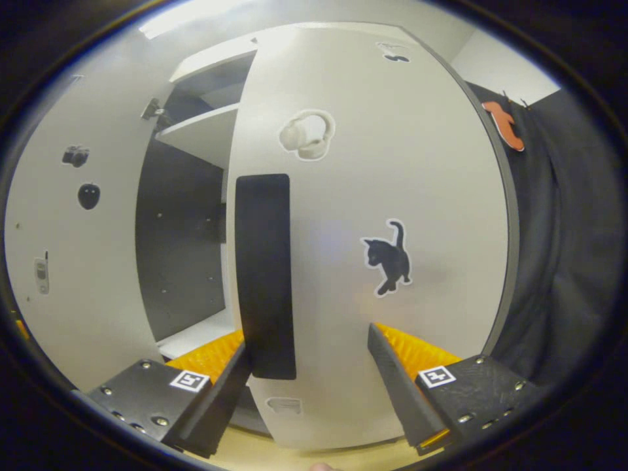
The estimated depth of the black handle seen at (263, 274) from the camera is 4.3 inches.
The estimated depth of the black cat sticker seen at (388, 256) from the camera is 5.4 inches.
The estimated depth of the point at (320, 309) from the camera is 5.5 inches.
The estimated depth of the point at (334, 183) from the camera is 5.6 inches.
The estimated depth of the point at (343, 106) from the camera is 5.7 inches.
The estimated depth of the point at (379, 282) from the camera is 5.4 inches.
